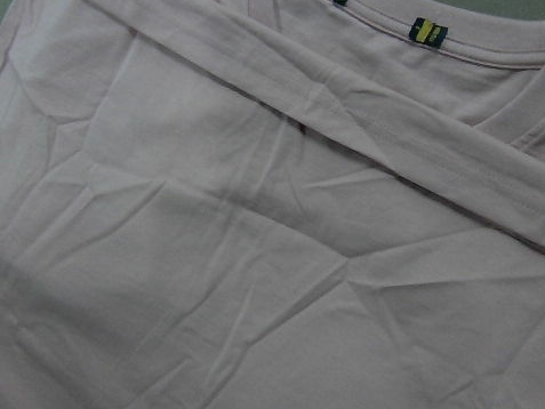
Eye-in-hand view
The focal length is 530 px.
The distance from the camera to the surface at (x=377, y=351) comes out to twenty-seven centimetres.
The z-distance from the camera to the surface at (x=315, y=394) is twenty-eight centimetres.
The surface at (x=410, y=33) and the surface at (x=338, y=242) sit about eleven centimetres from each other.
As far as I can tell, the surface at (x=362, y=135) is twenty-eight centimetres from the camera.
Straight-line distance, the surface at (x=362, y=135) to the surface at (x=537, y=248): ten centimetres.
